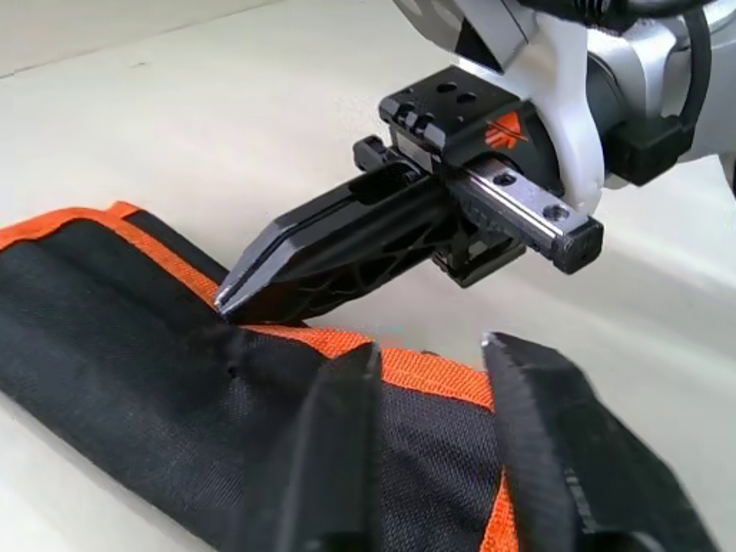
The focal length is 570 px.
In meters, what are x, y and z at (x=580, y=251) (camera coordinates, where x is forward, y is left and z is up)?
(0.144, -0.055, 0.006)

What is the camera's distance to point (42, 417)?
14.1cm

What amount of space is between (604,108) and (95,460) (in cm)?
17.8

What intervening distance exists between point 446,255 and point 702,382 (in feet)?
0.45

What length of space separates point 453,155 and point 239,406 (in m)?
0.09

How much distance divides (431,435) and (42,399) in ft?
0.33

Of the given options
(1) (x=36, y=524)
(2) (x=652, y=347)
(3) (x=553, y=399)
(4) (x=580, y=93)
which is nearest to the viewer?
(3) (x=553, y=399)

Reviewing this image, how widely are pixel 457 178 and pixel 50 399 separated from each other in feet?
0.40

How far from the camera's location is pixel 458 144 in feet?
0.52

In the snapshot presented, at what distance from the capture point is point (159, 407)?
0.14 m

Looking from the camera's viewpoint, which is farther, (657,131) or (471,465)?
(657,131)

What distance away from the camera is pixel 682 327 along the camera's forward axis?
265 millimetres

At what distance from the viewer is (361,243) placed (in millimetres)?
163

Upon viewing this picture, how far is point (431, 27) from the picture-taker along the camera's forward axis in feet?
0.51

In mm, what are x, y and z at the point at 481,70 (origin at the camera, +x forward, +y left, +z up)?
(173, -35, 63)

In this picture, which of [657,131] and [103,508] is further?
[657,131]

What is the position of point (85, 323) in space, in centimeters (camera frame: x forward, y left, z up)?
(15.5, 7.8, -1.3)

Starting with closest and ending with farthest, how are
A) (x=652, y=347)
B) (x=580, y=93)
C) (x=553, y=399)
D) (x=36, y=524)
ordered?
(x=553, y=399) → (x=36, y=524) → (x=580, y=93) → (x=652, y=347)

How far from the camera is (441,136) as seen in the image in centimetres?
15.9

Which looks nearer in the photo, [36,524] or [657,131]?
[36,524]

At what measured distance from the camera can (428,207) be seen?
16.9 cm

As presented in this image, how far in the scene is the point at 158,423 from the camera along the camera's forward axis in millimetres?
139

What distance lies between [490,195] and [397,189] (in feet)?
0.10
